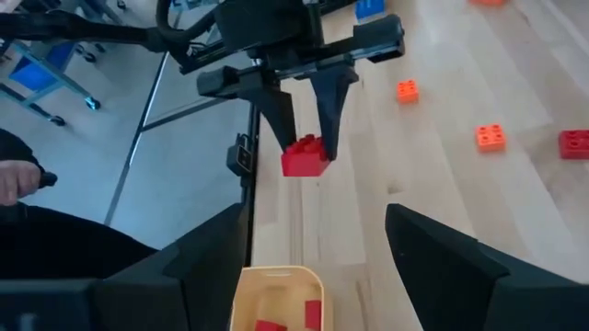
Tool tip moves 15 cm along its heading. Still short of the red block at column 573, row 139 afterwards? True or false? true
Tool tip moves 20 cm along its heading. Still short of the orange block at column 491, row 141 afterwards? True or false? true
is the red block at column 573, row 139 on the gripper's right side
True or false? true
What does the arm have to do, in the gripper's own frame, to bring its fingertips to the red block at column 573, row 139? right 340 mm; down 47 mm; forward 263 mm
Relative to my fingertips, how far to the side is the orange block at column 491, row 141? right 265 mm
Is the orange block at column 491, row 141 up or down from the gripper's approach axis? down
